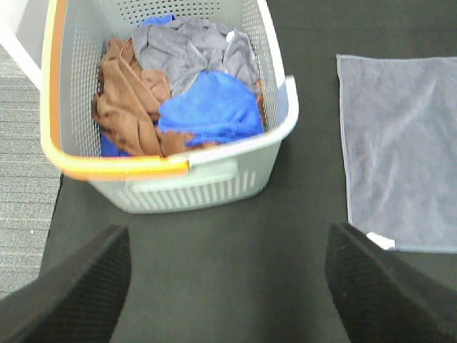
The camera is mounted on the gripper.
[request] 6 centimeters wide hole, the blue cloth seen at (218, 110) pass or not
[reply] no
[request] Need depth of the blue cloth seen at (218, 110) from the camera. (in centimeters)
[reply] 50.5
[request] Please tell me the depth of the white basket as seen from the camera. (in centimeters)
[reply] 39.2
